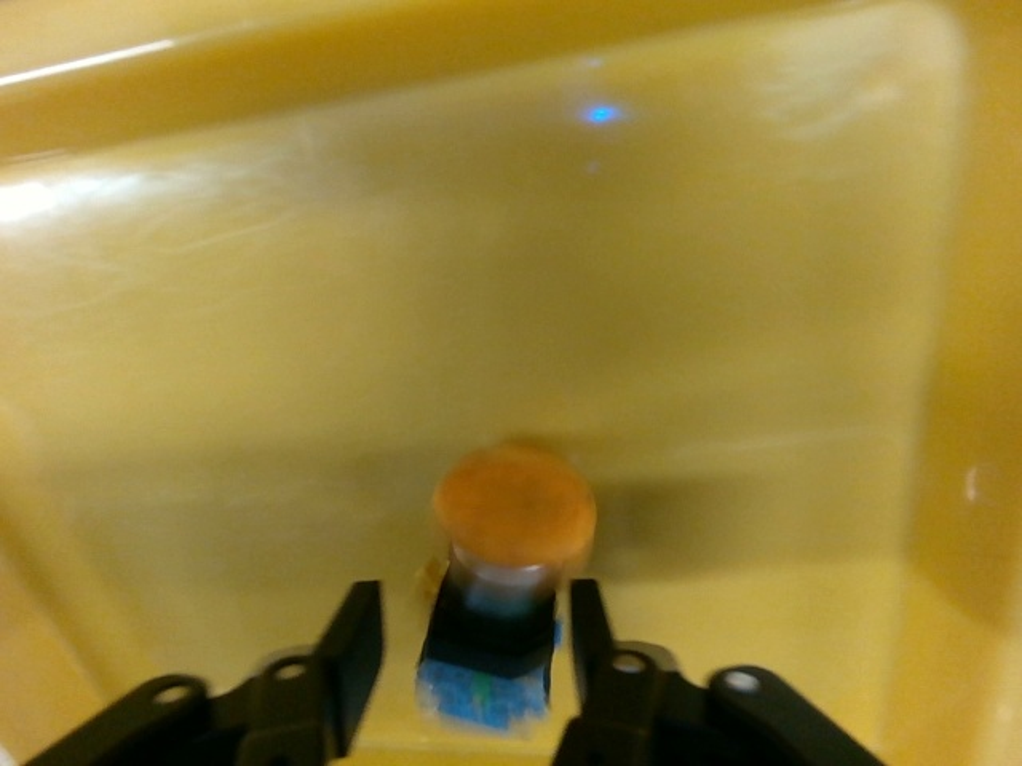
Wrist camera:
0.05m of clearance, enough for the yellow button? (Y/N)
Y
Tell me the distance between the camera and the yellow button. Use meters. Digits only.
0.141
